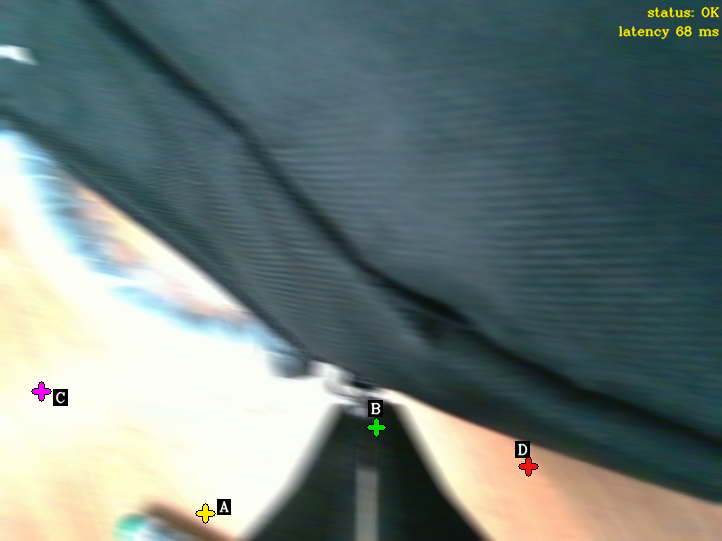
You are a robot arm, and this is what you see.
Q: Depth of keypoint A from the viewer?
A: 6.1 in
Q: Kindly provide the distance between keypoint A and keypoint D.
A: 4.4 in
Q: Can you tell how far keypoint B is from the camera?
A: 3.2 in
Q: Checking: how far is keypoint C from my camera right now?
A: 7.1 in
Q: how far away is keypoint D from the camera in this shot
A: 4.7 in
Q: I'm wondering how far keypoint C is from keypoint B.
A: 6.7 in
